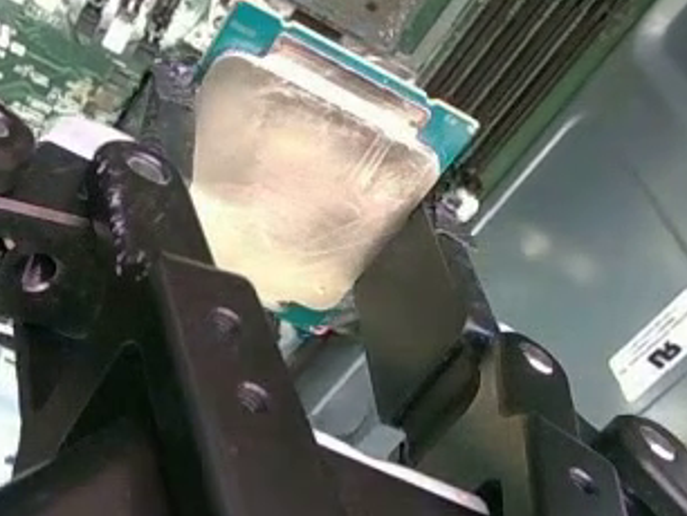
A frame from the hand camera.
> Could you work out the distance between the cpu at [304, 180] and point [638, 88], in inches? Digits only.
7.2
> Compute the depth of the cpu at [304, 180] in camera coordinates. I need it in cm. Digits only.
14.7
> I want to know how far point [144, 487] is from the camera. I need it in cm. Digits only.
7.2
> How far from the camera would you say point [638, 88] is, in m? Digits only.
0.293
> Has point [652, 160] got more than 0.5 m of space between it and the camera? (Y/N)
N
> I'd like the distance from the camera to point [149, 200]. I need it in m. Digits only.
0.104
